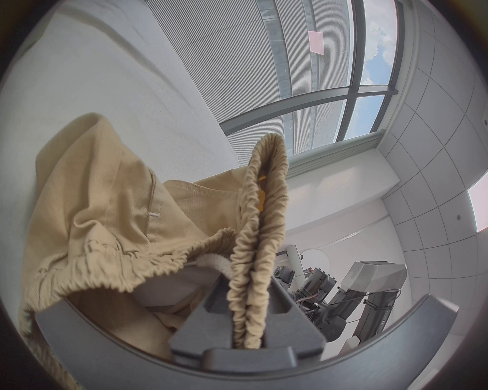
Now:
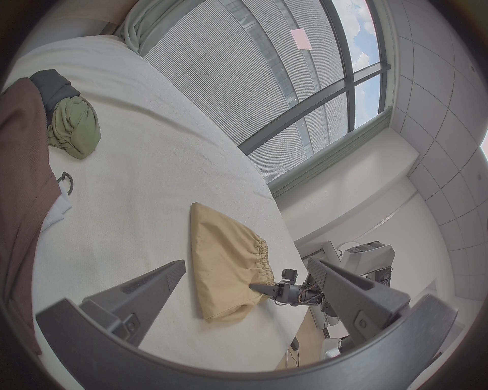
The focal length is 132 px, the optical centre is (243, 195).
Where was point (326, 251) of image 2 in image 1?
[289, 254]
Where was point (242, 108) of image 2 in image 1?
[231, 83]
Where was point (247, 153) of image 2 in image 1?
[226, 134]
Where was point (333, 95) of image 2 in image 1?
[331, 99]
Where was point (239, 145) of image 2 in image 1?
[221, 123]
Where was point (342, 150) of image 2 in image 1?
[324, 158]
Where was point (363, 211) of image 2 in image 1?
[331, 222]
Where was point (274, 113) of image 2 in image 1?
[264, 100]
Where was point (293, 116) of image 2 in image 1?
[284, 108]
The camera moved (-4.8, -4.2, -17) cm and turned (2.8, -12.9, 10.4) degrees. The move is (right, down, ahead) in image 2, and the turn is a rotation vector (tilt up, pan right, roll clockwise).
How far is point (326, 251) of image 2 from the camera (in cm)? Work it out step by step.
Same point in image 1: (289, 254)
Lens distortion: too large to triangulate
Depth: about 185.3 cm
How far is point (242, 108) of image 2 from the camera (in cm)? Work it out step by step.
Same point in image 1: (231, 83)
Lens distortion: too large to triangulate
Depth: about 114.9 cm
